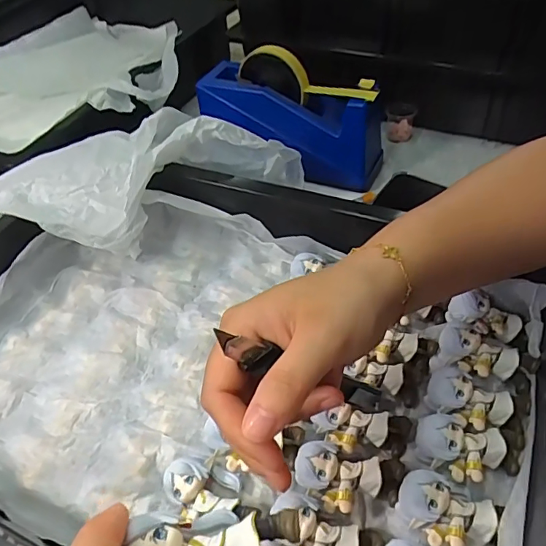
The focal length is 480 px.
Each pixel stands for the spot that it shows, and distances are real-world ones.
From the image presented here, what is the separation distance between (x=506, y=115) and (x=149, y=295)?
425mm

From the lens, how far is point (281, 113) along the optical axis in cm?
49.8

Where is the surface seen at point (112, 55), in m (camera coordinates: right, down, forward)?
(-0.250, -0.339, 0.743)

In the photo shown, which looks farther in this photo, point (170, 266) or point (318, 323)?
point (170, 266)

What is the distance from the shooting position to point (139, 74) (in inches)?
22.08

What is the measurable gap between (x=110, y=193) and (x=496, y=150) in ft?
1.427

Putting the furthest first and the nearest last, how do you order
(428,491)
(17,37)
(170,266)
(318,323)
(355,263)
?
(17,37)
(170,266)
(428,491)
(355,263)
(318,323)

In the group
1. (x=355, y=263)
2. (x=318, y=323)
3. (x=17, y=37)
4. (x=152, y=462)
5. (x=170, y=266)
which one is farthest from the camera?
(x=17, y=37)

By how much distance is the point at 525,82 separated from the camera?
0.481 metres

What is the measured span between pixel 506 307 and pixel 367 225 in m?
0.122

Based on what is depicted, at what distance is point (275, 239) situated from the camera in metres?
0.418

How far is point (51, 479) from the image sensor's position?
312mm

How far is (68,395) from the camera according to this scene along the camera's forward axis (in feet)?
1.139

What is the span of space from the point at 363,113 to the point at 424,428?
1.011 ft

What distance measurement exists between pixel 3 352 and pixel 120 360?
3.93 inches

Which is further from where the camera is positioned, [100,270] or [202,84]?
[202,84]

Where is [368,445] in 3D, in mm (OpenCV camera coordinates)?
(62, 112, 309)

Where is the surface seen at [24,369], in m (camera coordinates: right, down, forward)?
(-0.194, 0.075, 0.371)

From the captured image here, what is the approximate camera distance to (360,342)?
0.204m

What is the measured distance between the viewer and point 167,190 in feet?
1.407

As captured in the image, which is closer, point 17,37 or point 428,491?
point 428,491

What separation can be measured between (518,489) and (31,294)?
38.9 cm

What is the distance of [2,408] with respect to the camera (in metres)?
0.351
